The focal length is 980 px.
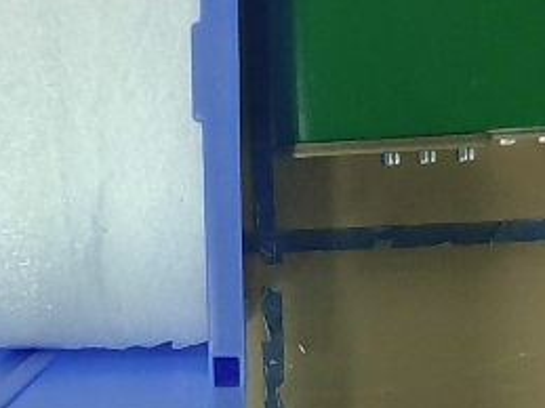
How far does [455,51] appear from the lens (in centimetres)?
37.3

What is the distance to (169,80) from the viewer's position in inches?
16.25

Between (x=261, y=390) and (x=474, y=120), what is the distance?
160mm

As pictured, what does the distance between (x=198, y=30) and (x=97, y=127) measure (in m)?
0.119

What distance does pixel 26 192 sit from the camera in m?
0.411

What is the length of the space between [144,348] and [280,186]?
3.80 inches

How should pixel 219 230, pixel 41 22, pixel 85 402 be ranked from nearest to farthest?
1. pixel 219 230
2. pixel 85 402
3. pixel 41 22

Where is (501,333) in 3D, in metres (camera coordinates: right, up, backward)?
(0.106, -0.060, -0.453)

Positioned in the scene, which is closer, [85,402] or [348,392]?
[85,402]

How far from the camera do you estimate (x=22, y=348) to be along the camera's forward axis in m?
0.414

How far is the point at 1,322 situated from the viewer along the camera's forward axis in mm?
411

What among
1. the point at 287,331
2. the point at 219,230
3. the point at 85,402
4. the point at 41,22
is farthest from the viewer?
the point at 287,331

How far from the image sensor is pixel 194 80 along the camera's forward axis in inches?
12.08

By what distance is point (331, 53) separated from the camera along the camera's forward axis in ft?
1.223

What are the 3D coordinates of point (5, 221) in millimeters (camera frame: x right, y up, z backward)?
(-113, -7, -411)

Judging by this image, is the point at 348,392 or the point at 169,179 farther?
the point at 348,392

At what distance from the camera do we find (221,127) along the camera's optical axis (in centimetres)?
30.7

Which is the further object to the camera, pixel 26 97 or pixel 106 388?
pixel 26 97

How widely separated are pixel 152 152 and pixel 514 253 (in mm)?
171

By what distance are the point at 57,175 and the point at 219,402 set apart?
5.77 inches

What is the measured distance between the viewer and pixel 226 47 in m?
0.307

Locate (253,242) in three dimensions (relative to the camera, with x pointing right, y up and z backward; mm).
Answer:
(-9, -18, -447)
